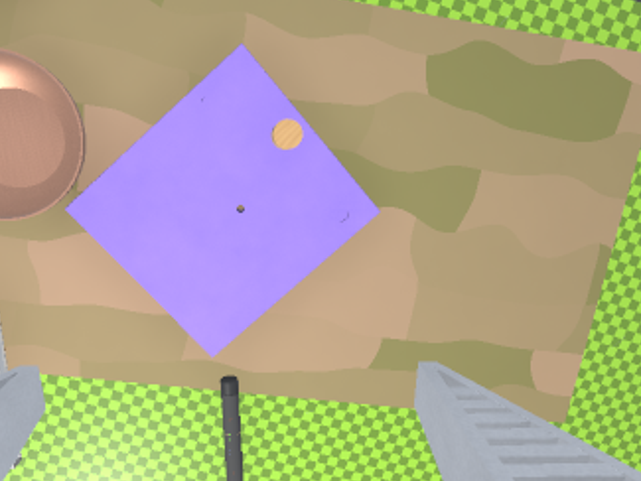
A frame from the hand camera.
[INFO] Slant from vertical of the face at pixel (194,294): 90°
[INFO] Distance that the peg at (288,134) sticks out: 2.6 cm
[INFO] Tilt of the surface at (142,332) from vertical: 90°
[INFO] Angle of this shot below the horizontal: 77°
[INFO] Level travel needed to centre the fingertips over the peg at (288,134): 7.9 cm
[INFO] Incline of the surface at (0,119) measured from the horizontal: 0°
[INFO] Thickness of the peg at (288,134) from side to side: 2.1 cm
